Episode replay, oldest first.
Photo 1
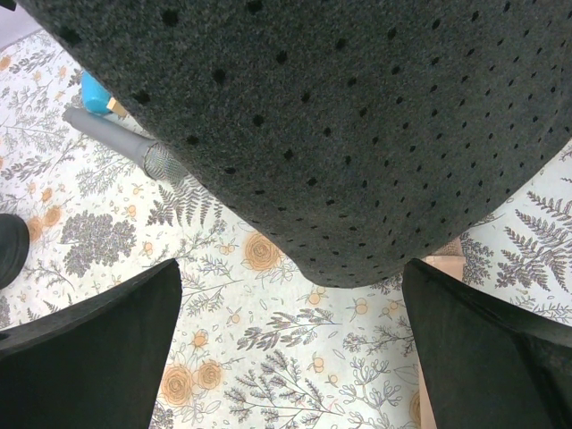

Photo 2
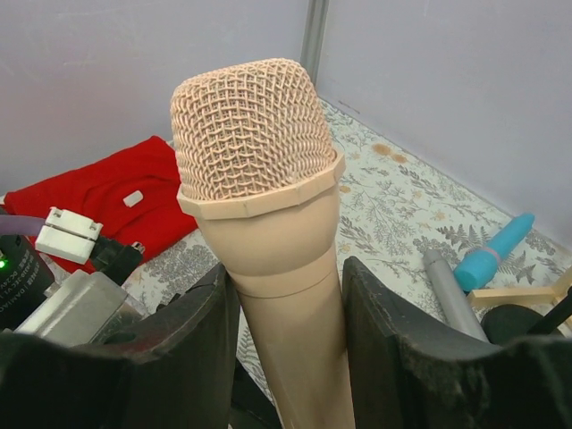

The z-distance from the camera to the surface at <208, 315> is 9.4 cm.
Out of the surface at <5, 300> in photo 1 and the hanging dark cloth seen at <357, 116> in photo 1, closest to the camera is the hanging dark cloth seen at <357, 116> in photo 1.
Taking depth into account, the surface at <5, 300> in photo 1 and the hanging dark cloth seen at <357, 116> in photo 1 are 59.3 cm apart.
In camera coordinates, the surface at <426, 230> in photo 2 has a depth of 61.3 cm.
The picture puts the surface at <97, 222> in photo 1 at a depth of 51.4 cm.
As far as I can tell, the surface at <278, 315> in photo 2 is 11.8 cm from the camera.
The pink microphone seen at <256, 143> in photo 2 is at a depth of 9.6 cm.
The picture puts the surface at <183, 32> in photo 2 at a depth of 65.0 cm.
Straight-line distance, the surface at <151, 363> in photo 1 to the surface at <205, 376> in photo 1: 31.6 cm.
